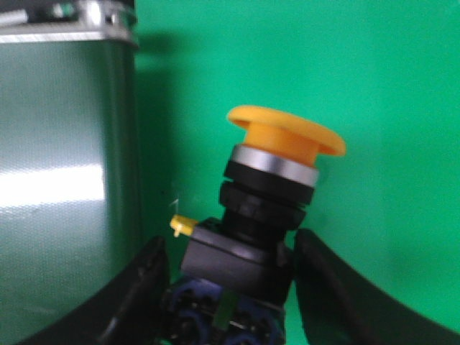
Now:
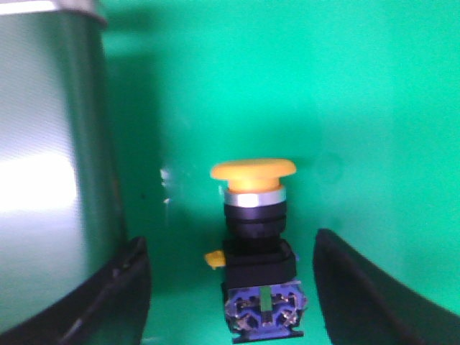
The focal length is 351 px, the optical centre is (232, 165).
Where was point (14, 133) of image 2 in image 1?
[59, 134]
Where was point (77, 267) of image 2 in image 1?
[103, 245]
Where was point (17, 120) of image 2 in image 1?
[63, 124]
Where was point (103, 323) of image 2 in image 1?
on the gripper
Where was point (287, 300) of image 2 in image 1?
moved
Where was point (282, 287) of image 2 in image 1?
moved
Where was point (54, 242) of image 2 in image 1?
[86, 224]
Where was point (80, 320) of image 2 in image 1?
on the gripper
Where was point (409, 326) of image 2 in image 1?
on the gripper
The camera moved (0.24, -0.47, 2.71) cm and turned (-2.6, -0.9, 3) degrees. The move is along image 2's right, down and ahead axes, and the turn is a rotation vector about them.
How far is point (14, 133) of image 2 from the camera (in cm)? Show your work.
Same point in image 1: (59, 134)
Lens distortion: small
Corrected for the turn = (59, 134) rotated by (2.6, 0.9, -3) degrees = (63, 127)
Parallax in x = 63 − 14 = 49 px
Pixels from centre = 63 − 232 = -169 px
Depth = (focal length × move right − pixels from centre × move ahead) ÷ parallax = (351 × 0.24 − (-169) × 2.71) ÷ 49 = (84.24 − (-457.99)) ÷ 49 = 542.23 ÷ 49 = 11.1 cm
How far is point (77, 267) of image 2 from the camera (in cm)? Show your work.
Same point in image 1: (103, 245)
Lens distortion: small
Corrected for the turn = (103, 245) rotated by (2.6, 0.9, -3) degrees = (114, 234)
Parallax in x = 114 − 77 = 37 px
Pixels from centre = 114 − 232 = -118 px
Depth = (focal length × move right − pixels from centre × move ahead) ÷ parallax = (351 × 0.24 − (-118) × 2.71) ÷ 37 = (84.24 − (-319.78)) ÷ 37 = 404.02 ÷ 37 = 10.9 cm
